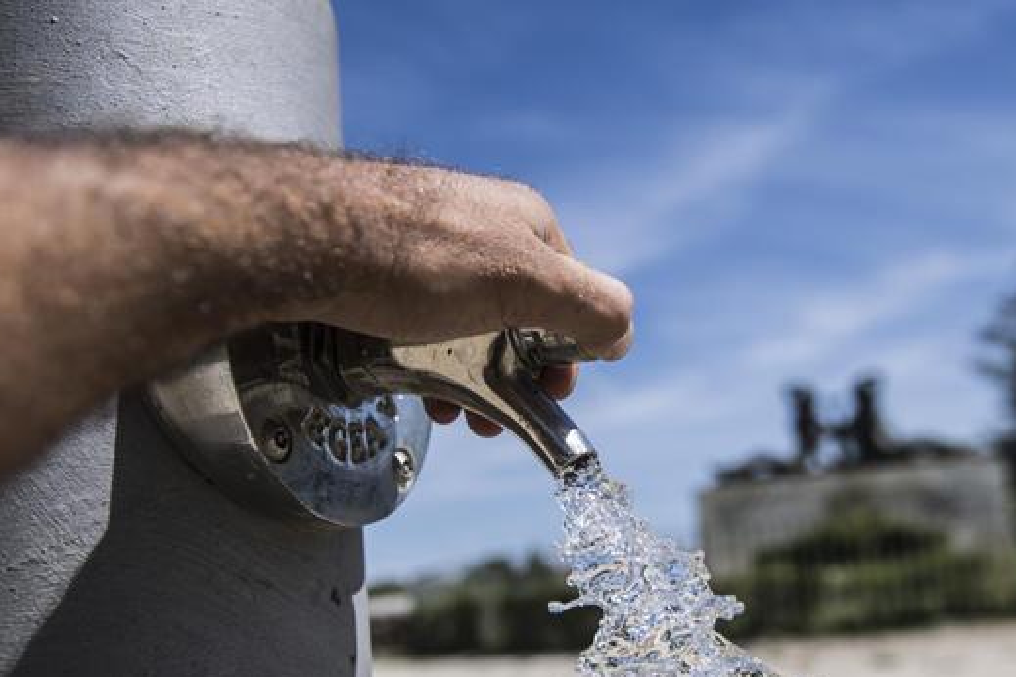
Checking: how far is the chrome spout from my camera right now? A rough figure will do. Spell it out.
Answer: sixty-two centimetres
